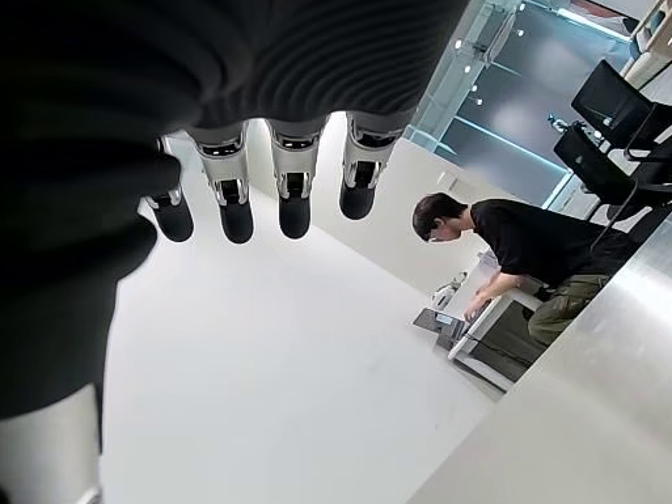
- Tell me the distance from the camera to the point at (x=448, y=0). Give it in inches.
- 2.6 inches
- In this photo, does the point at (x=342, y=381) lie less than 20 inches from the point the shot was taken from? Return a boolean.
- false
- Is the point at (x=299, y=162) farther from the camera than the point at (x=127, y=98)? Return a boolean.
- true
